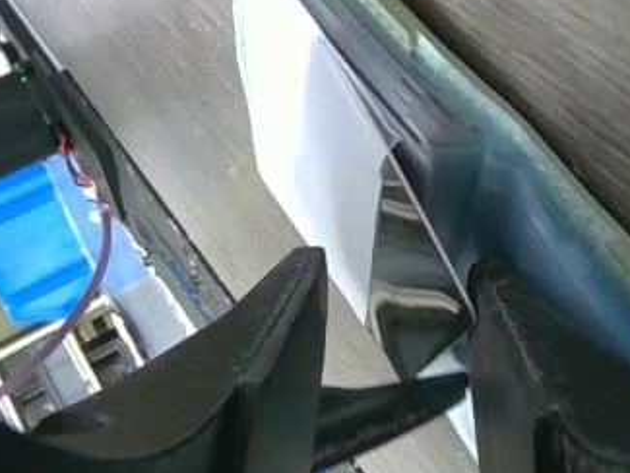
> Between point (101, 88) and point (192, 134), which is further from where the shot was taken?
point (101, 88)
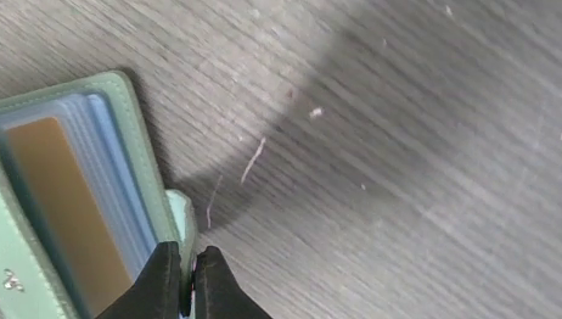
> Between point (316, 296) and point (528, 1), which is further from where the shot was taken?
point (316, 296)
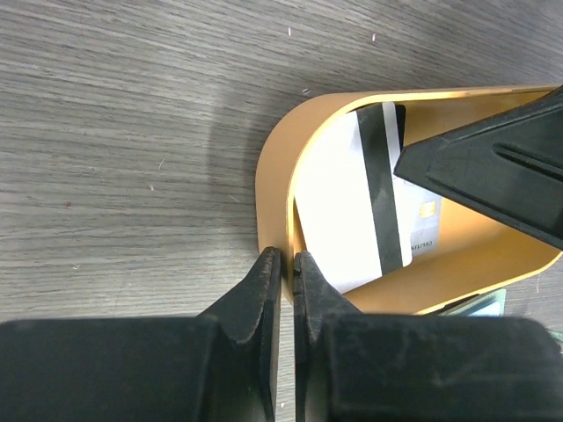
> Between point (64, 378) and point (97, 238), which is further from where the shot was taken?
point (97, 238)
